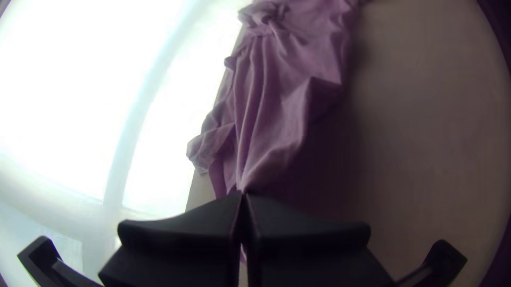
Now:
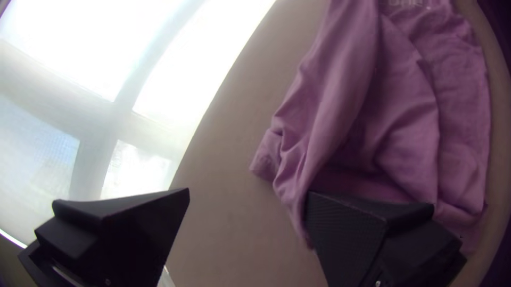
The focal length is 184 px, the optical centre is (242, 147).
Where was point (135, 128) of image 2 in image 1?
hidden
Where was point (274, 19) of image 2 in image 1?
[228, 90]
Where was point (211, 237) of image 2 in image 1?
out of view
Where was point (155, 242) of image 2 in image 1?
on the gripper
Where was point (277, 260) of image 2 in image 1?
out of view
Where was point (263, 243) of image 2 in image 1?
out of view
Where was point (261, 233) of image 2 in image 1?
out of view
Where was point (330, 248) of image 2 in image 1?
on the gripper
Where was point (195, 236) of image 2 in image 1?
out of view
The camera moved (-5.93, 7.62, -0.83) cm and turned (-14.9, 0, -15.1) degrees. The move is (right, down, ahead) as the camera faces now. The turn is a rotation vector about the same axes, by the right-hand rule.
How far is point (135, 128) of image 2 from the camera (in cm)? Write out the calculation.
Match in image 1: hidden, so can't triangulate
Estimated depth ≈ 43.0 cm
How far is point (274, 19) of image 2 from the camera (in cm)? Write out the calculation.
Match in image 1: (228, 90)
Lens distortion: too large to triangulate
Estimated depth ≈ 33.7 cm
